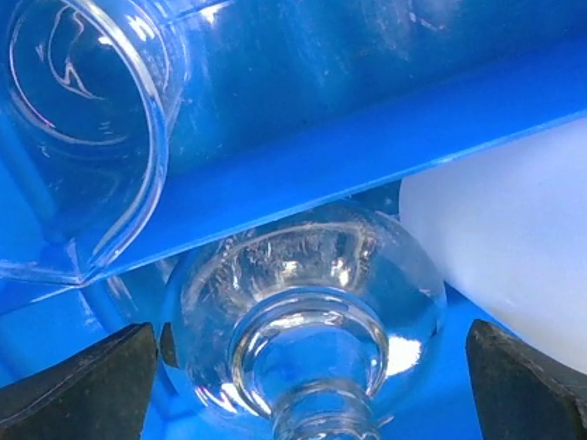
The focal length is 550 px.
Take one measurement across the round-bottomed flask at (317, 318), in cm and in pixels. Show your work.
Real size ~ 6.9 cm
Opposite edges: (227, 424), (398, 225)
Size in the image = sqrt((398 - 227)**2 + (424 - 225)**2) = 262 px
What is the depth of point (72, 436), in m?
0.10
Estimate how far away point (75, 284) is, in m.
0.12
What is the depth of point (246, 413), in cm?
14.0
